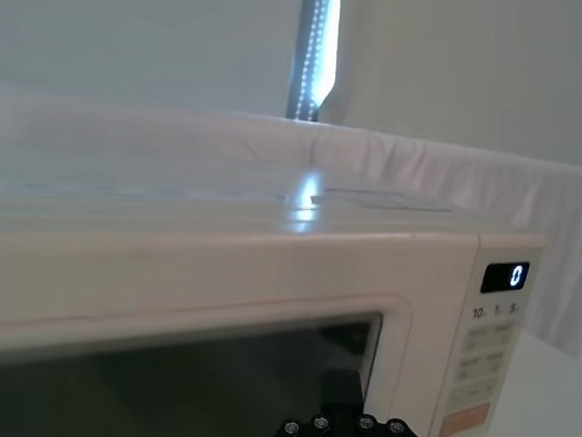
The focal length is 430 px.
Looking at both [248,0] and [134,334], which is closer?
[134,334]

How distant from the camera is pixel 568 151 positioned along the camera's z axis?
4.224ft

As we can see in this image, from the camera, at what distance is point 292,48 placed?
0.804 m

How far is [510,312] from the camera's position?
1.088 ft

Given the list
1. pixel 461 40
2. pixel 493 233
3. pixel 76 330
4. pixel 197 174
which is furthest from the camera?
pixel 461 40

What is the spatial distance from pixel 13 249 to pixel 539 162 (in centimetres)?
89.4

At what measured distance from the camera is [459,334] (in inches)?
12.23

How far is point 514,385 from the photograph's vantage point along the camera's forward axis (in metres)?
0.559

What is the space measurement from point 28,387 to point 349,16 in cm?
83.6

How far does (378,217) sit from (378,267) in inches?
1.83

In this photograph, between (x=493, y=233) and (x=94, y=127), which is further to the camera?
(x=94, y=127)

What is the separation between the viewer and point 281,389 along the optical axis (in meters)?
0.262

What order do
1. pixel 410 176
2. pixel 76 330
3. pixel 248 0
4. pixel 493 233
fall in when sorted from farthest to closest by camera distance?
pixel 248 0 > pixel 410 176 > pixel 493 233 > pixel 76 330

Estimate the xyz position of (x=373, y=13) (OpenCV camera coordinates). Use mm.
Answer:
(168, -414, 864)

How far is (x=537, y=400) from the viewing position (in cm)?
53.5

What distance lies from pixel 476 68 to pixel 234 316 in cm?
102.0

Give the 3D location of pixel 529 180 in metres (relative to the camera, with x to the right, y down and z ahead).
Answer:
(0.468, -0.076, 0.816)

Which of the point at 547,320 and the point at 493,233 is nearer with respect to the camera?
the point at 493,233

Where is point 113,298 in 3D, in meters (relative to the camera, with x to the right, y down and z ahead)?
(-0.078, 0.035, 0.192)

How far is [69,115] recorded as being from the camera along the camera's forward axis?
0.465 meters

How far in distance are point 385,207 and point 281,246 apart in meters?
0.138

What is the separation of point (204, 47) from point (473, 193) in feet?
1.753

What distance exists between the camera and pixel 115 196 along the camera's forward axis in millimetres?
252
